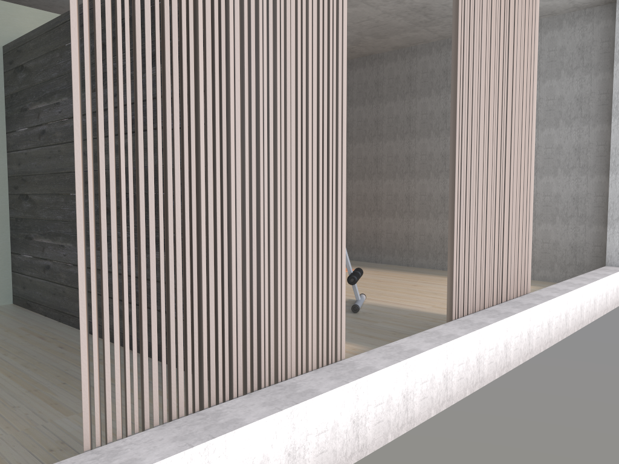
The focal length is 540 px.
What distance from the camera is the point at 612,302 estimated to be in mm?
4539

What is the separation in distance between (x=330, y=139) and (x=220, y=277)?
730mm

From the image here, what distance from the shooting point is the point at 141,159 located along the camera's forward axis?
151cm

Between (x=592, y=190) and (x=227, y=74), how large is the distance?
4.76 metres

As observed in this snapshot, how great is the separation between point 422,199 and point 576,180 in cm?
180

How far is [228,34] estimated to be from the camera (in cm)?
173

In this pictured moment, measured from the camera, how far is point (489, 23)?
3.06 m

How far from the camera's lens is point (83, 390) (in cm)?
142

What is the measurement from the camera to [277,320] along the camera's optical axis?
1.95 metres

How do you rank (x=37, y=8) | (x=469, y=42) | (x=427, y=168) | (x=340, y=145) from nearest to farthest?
(x=340, y=145)
(x=469, y=42)
(x=37, y=8)
(x=427, y=168)

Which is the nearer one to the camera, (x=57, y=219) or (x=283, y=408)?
(x=283, y=408)

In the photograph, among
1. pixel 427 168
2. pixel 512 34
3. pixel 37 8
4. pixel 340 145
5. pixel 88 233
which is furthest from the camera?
pixel 427 168

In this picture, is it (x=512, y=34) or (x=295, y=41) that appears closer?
(x=295, y=41)

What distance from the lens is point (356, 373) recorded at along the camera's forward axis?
6.64 ft

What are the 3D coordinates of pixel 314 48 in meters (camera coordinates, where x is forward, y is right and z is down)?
(2.01, 0.02, -0.69)

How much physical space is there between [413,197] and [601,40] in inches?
102

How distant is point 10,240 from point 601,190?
549cm

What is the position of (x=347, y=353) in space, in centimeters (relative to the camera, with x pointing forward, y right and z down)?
(315, 23, 72)

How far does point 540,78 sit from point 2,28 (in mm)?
5112

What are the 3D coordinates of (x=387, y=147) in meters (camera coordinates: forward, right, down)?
(7.01, 1.02, -1.10)

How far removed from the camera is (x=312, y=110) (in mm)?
2031

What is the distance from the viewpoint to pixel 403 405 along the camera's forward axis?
86.5 inches

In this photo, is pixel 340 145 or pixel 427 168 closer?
pixel 340 145
